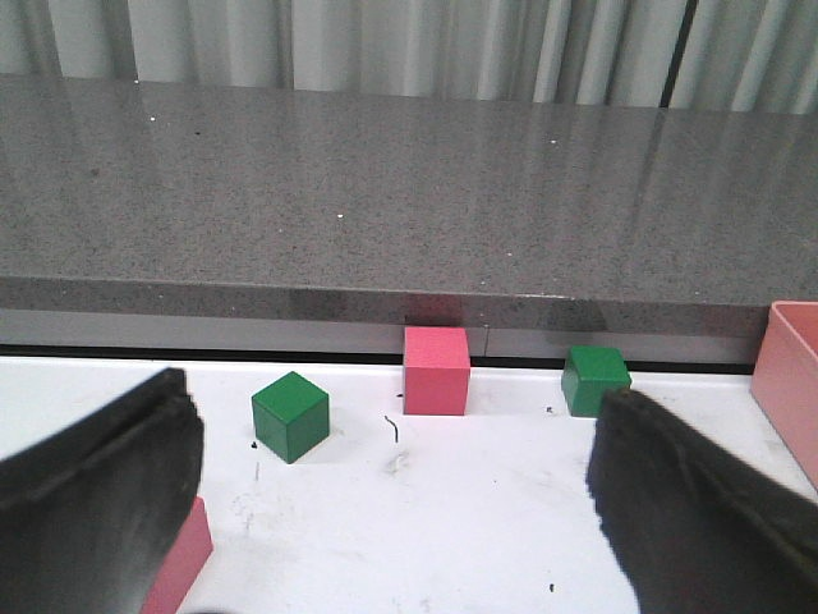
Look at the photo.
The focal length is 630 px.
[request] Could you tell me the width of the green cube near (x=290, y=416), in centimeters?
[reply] 7.4
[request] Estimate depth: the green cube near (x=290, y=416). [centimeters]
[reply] 52.2
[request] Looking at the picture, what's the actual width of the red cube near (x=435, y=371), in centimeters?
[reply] 5.9
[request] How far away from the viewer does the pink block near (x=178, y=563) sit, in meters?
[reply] 0.420
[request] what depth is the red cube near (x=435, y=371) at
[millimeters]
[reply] 566
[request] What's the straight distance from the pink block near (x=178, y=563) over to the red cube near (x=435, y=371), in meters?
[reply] 0.252
